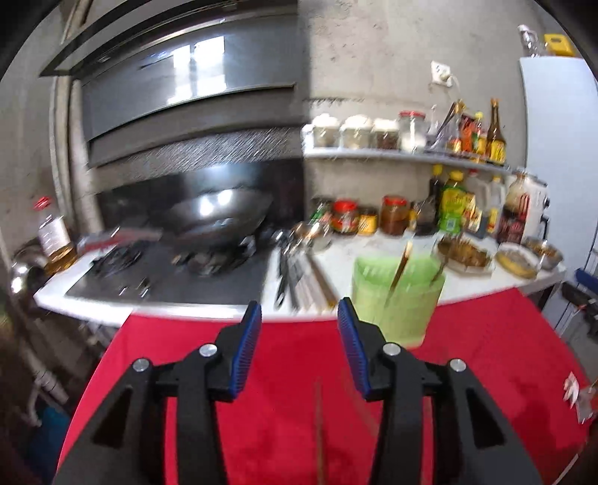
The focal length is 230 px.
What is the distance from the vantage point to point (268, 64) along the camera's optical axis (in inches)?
20.13

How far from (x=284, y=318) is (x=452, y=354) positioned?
32.5 cm

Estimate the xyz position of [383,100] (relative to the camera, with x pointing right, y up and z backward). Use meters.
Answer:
(0.283, 0.503, -0.606)

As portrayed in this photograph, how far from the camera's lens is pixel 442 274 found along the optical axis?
301 millimetres

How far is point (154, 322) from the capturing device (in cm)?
40.8

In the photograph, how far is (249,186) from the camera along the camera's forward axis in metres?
0.747

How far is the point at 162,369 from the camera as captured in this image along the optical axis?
0.067 m

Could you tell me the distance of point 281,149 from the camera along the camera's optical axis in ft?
2.266

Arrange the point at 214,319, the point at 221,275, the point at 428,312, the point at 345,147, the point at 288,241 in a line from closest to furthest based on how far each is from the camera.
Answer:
the point at 428,312 → the point at 214,319 → the point at 221,275 → the point at 345,147 → the point at 288,241

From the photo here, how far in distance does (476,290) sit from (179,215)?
0.873m

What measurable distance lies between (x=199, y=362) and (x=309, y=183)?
2.407ft

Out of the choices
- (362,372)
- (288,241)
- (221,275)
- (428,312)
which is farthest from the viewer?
(288,241)

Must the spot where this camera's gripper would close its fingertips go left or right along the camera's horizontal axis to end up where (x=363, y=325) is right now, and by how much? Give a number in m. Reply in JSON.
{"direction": "right", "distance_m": 0.029}

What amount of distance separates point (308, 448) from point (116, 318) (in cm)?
50.6

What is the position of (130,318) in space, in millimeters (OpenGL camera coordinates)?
(-385, -156, -412)

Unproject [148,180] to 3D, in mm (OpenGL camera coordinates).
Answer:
(-574, 274, -716)

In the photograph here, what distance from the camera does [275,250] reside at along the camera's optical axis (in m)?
0.691

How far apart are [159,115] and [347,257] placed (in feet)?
2.570

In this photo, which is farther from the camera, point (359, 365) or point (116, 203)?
point (116, 203)

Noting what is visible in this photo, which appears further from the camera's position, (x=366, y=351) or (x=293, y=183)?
(x=293, y=183)

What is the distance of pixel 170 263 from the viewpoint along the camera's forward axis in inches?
24.43

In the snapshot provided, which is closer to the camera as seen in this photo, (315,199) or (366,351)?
(366,351)

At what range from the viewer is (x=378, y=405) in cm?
25.5

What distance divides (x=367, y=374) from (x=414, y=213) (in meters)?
0.792

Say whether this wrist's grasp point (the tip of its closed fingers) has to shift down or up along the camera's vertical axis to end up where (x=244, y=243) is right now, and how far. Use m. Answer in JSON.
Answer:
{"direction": "up", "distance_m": 0.057}

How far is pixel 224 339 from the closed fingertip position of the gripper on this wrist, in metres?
0.054

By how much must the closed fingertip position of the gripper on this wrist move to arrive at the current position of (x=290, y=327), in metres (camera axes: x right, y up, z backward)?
(-0.014, -0.106, -0.279)
